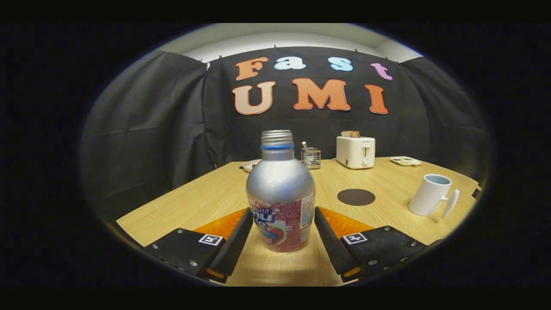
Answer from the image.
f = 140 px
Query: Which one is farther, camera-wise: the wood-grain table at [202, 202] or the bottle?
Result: The wood-grain table
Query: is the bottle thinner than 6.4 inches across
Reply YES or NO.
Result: YES
